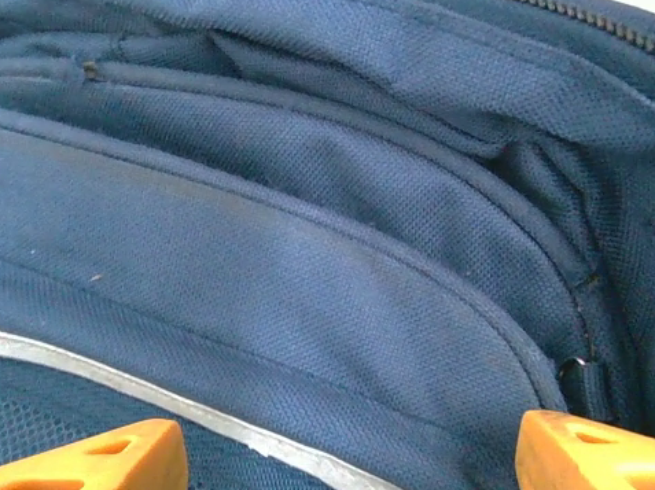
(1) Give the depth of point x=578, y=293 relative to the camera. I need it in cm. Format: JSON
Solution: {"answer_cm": 10.0}
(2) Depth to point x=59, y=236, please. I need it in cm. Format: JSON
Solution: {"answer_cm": 12.2}
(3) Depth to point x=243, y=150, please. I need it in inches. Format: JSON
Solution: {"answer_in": 4.6}
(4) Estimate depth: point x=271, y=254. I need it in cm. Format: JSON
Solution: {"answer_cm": 10.9}
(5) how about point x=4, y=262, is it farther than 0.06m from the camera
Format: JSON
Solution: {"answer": true}
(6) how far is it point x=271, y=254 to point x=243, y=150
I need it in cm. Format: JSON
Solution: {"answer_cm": 2.4}
